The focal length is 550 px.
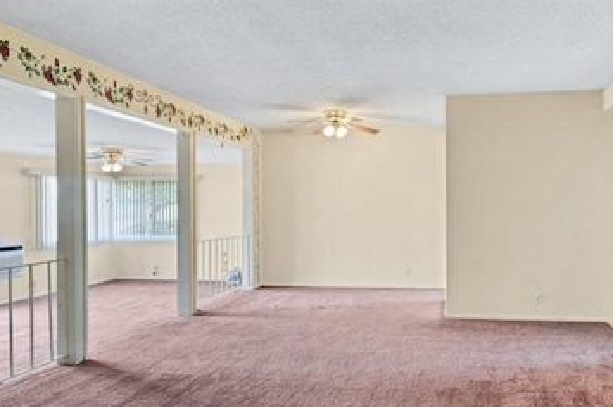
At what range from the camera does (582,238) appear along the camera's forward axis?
5.55 m

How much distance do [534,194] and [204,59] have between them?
3622mm

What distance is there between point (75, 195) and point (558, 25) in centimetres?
385

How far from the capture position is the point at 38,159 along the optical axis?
10.2 metres

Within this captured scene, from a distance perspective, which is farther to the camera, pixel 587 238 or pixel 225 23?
pixel 587 238

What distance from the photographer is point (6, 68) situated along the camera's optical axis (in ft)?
12.9

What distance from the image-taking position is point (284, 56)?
441cm

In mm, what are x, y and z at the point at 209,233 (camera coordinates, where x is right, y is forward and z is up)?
(-1783, 10775, -580)

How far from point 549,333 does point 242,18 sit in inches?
157

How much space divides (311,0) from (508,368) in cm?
300

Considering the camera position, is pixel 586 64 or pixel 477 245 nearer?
pixel 586 64

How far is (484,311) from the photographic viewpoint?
5831 millimetres

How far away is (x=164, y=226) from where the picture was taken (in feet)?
36.5

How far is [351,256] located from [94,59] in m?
4.85

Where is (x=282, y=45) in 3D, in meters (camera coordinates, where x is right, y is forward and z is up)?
(-0.16, 4.13, 1.17)

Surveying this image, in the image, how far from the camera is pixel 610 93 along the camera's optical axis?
525cm

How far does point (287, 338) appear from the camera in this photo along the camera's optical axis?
5269 mm

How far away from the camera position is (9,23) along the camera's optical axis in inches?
151

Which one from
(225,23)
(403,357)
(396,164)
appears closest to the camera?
(225,23)

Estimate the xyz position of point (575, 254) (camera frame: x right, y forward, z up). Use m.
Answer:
(2.91, 5.56, -0.55)

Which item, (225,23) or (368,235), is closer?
(225,23)

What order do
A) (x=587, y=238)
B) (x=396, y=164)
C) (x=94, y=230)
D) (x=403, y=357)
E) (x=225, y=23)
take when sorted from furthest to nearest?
(x=94, y=230) → (x=396, y=164) → (x=587, y=238) → (x=403, y=357) → (x=225, y=23)

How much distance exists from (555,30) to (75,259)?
4051 mm
